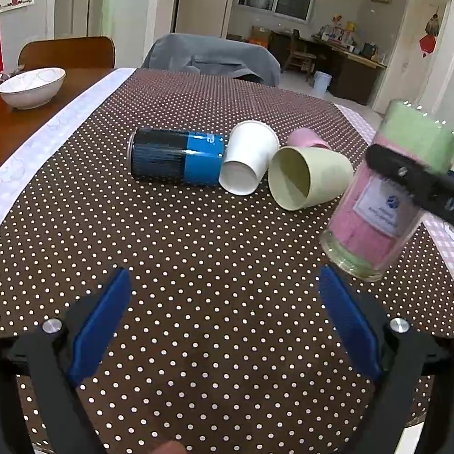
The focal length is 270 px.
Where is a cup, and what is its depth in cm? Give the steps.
Pixel: (252, 144)
Opposite edges: (227, 146), (267, 168)
Span in pixels = sqrt((267 - 227)^2 + (168 - 146)^2) = 46 px
Real span ≈ 5.6 cm
Depth = focal length * real span / span in pixels = 270 * 5.6 / 46 = 32.9 cm
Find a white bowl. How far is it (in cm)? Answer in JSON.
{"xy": [33, 88], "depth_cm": 41.8}
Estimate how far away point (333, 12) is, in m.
3.94
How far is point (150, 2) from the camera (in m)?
1.79
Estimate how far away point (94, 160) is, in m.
0.35
